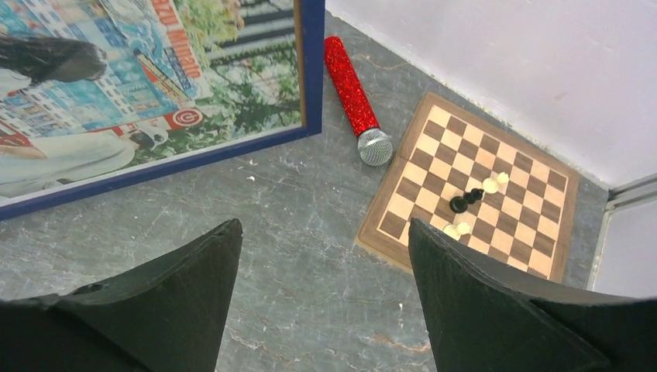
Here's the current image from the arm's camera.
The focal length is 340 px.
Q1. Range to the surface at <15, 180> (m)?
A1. 0.341 metres

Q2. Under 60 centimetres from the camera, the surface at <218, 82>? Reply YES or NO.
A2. YES

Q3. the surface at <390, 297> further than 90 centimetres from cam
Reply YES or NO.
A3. NO

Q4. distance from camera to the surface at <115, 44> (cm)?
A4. 24.5 centimetres

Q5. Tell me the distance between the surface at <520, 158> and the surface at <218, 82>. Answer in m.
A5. 0.473 metres

